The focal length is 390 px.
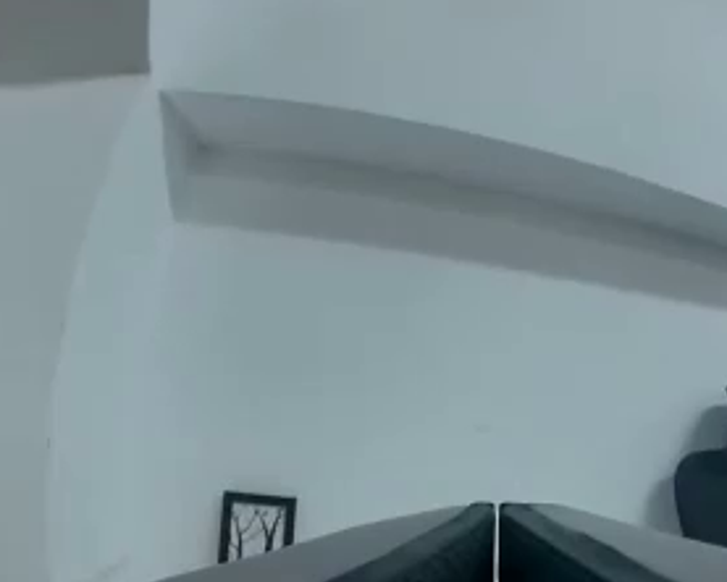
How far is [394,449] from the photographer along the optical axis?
0.612 metres

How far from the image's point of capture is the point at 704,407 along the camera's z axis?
23.73 inches

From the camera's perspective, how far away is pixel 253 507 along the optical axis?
22.84 inches

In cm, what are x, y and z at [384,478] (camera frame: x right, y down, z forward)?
(2.2, 29.6, 60.0)

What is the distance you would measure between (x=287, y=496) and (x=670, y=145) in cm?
89.4

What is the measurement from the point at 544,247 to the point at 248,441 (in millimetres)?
615

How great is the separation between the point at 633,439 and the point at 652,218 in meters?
0.448

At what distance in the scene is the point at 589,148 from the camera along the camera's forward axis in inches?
21.47

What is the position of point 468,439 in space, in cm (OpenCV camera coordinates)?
(16.3, 24.6, 61.2)

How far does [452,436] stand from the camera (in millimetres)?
614

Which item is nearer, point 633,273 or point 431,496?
point 431,496

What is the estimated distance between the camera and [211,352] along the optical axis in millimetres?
652

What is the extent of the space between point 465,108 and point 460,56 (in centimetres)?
10.6

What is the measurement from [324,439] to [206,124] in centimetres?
53.6

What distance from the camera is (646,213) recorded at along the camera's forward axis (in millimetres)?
627

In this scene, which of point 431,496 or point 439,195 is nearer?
point 431,496

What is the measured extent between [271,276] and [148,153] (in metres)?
0.268

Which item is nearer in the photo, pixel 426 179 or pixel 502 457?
pixel 502 457

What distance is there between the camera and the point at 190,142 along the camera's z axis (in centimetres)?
69.3

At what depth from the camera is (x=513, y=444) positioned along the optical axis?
1.993 ft

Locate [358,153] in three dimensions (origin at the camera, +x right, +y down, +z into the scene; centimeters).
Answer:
(-1.5, -22.9, 66.2)
